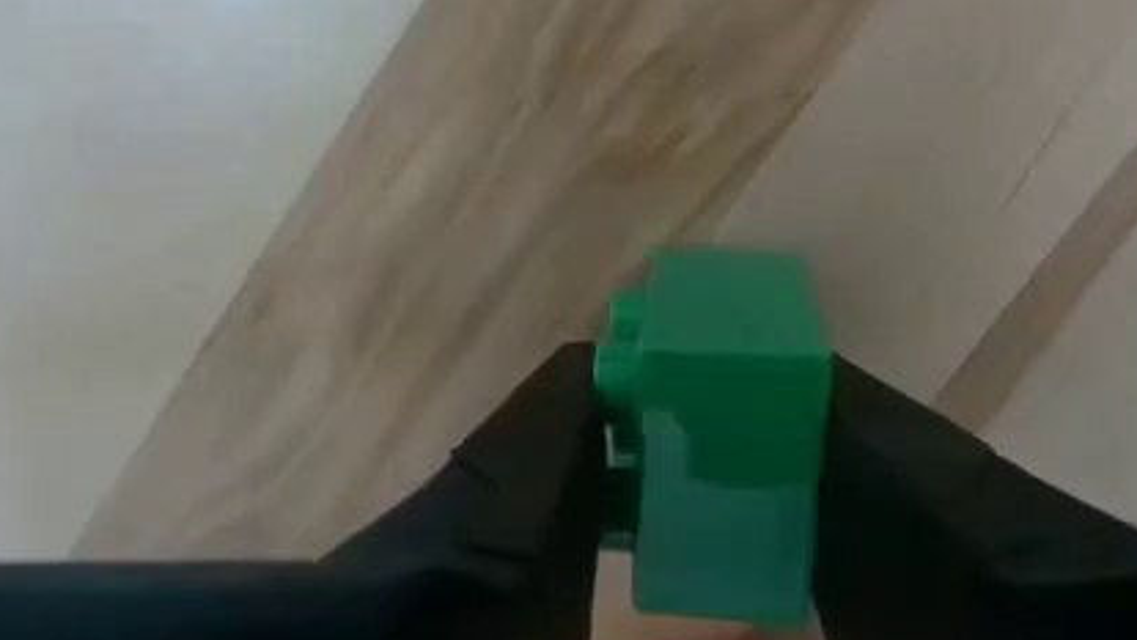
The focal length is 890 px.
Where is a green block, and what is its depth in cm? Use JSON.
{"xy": [712, 366], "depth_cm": 8.7}
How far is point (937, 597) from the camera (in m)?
0.06
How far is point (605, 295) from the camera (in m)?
0.12
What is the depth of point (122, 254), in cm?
10.5
